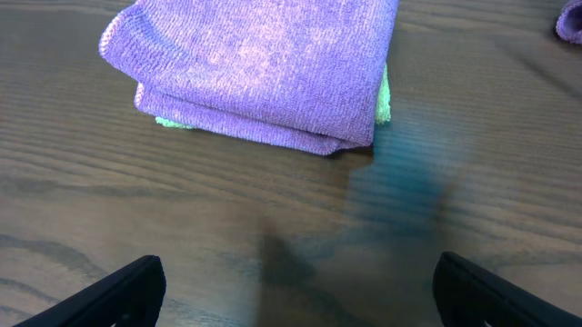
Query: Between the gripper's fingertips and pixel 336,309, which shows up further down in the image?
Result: Pixel 336,309.
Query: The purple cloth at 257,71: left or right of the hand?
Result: Left.
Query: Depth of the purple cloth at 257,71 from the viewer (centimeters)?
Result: 15.0 centimetres.
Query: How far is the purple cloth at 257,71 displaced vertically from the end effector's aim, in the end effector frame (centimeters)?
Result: 4.9 centimetres up.
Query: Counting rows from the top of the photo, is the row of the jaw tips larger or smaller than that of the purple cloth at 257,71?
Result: Larger.
